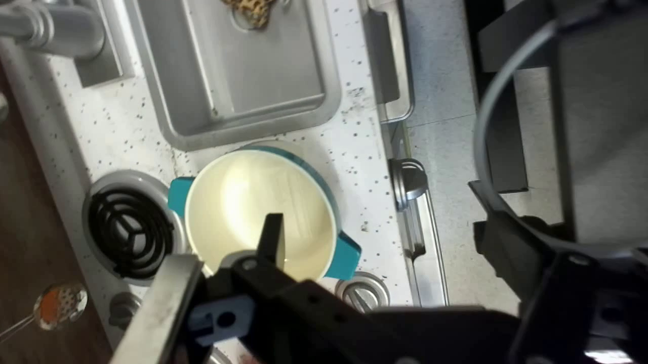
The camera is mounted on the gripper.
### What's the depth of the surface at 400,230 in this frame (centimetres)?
About 34.3 cm.

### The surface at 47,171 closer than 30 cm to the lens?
No.

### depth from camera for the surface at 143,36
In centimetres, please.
About 35.9 cm.

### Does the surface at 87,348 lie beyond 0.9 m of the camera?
No.

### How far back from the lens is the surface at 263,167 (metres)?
About 0.323 m.

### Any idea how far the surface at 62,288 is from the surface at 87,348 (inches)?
About 2.9 in.

